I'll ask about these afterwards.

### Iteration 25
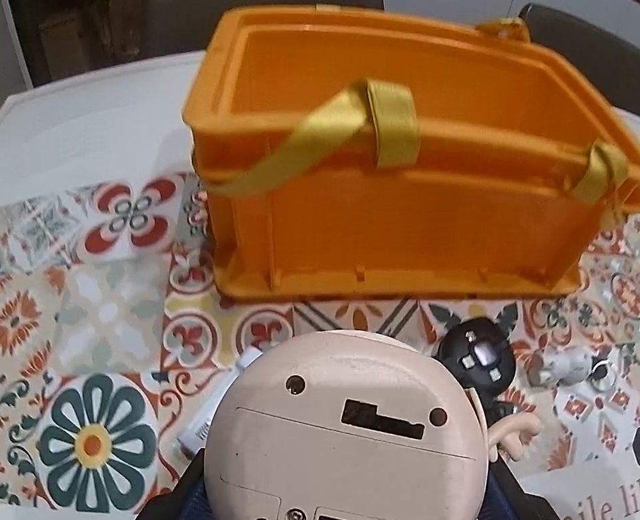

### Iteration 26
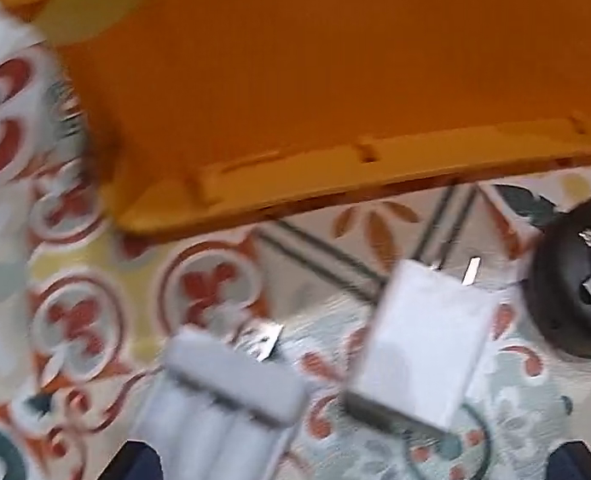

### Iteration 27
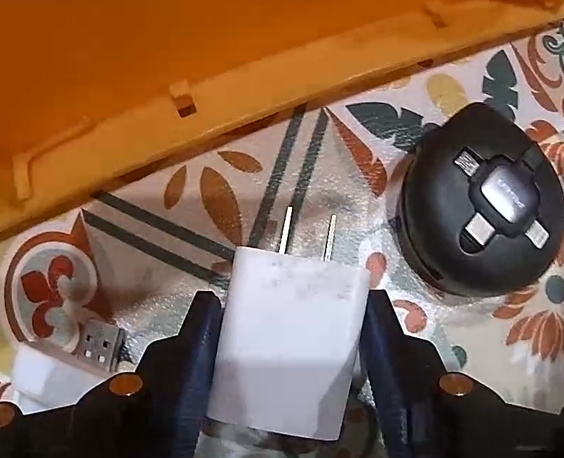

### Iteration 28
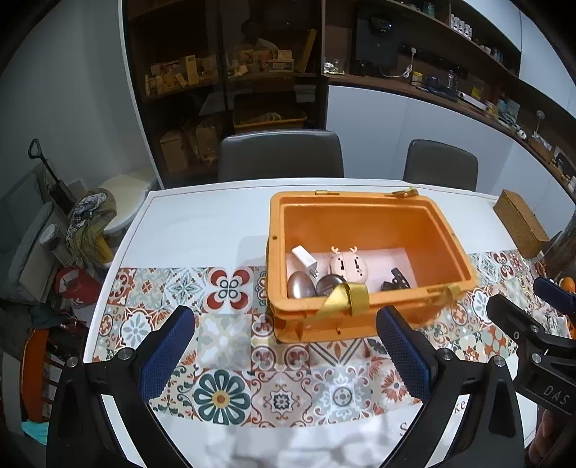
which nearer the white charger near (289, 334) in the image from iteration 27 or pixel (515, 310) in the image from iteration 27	the white charger near (289, 334) in the image from iteration 27
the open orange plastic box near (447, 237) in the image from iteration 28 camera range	0.289 m
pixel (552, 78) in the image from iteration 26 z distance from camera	0.172 m
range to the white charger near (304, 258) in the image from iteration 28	0.379 m
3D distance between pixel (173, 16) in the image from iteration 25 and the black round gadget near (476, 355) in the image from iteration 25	0.620 m
